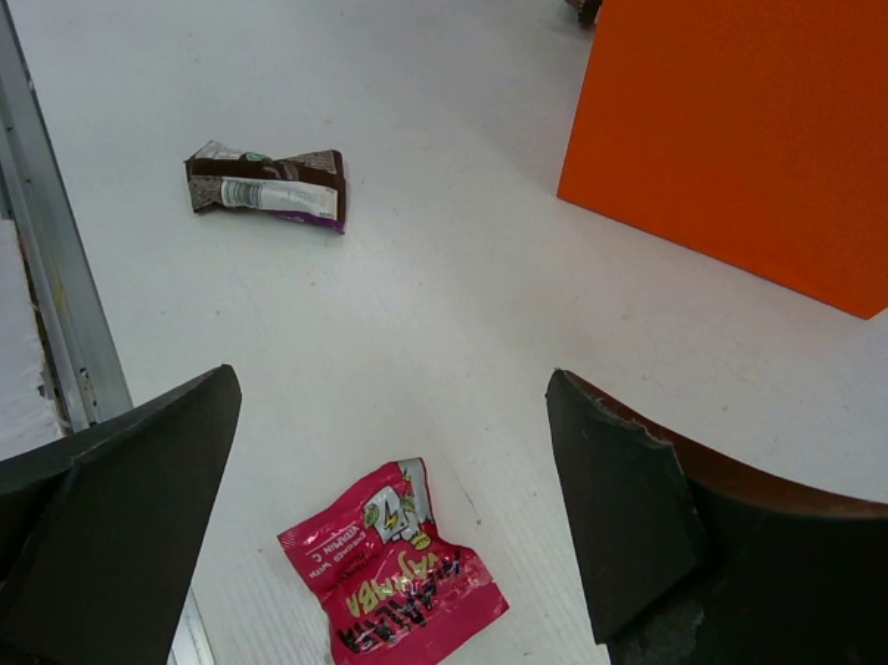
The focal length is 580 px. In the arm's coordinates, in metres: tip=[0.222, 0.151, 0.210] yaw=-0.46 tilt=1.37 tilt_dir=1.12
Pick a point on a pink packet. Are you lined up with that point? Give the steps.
Pink packet: pixel (404, 594)
Going straight down, the gripper lands at: (417, 508)
Gap right in the picture ≈ -0.006 m
Gap up in the picture ≈ -0.042 m
Picture right, in the arm's axes = (cos(yaw), sin(yaw)) = (cos(-0.46), sin(-0.46)) = (0.896, -0.444)
Picture up, in the arm's axes = (-sin(yaw), cos(yaw)) = (0.444, 0.896)
Move = gap right × picture right + gap up × picture up = -0.006 × (0.896, -0.444) + (-0.042) × (0.444, 0.896) = (-0.024, -0.035) m
New position = tip + move = (0.222, 0.151) + (-0.024, -0.035) = (0.198, 0.116) m
Distance to move = √((-0.024)² + (-0.035)²) = 0.042 m
Lined up (within 0.02 m)? 0.042 ≥ 0.02, so no
